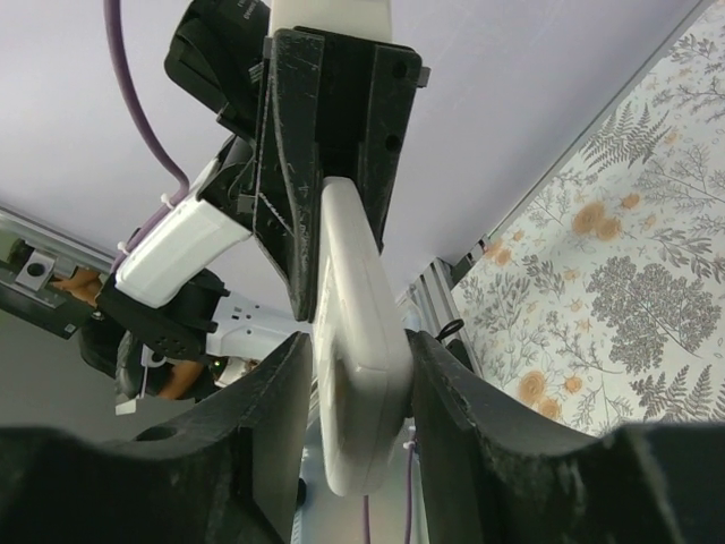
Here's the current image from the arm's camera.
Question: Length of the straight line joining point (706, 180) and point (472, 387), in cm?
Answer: 51.6

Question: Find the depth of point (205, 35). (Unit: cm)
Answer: 28.1

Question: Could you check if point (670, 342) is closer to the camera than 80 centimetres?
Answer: yes

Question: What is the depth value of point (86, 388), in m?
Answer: 2.067

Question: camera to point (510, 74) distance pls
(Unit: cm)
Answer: 71.6

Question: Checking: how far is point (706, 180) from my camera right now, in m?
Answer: 0.483

